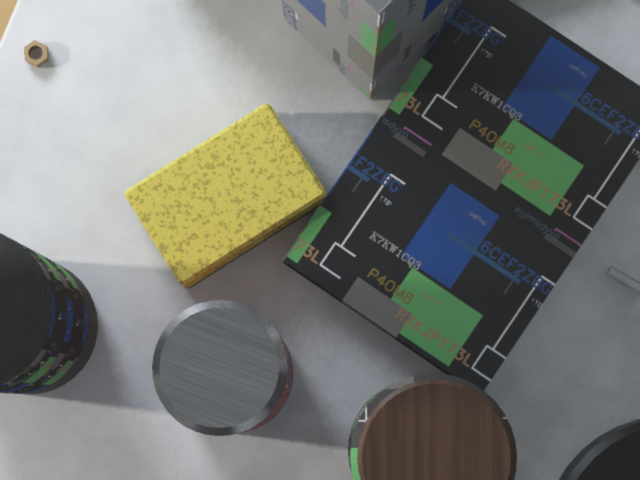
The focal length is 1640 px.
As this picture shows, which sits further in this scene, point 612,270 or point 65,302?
point 612,270

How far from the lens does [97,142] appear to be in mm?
930

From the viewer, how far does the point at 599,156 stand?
904 millimetres

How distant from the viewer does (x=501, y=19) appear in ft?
2.994

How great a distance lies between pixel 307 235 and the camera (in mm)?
901

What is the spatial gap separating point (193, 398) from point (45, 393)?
153mm

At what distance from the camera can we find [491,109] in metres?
0.907

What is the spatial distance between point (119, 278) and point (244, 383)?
0.157m

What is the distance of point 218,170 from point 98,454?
6.76 inches

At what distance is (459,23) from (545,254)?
137mm

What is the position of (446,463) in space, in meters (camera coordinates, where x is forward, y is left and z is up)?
(0.758, -0.058, -0.103)

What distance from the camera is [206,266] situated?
891mm

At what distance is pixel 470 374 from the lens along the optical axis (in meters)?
0.892

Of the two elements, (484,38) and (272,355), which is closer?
(272,355)

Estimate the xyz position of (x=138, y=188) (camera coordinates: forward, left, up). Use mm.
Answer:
(896, 99, 28)

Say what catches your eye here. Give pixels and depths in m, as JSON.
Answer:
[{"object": "sponge", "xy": [226, 196], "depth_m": 0.895}]

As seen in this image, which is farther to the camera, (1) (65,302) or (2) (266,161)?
(2) (266,161)

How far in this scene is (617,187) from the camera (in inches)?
35.52
